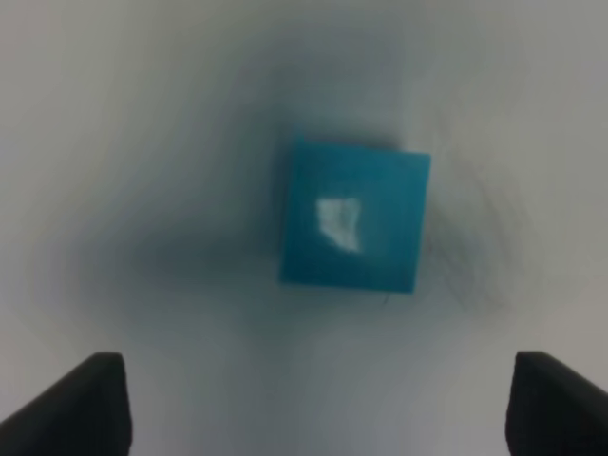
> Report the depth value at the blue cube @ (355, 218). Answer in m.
~0.182 m
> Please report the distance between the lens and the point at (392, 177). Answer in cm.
~18.2 cm
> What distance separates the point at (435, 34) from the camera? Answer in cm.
~21.5 cm
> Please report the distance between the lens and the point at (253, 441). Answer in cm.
~22.5 cm
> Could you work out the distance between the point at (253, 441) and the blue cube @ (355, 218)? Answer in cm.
~10.2 cm
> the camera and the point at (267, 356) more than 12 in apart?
no
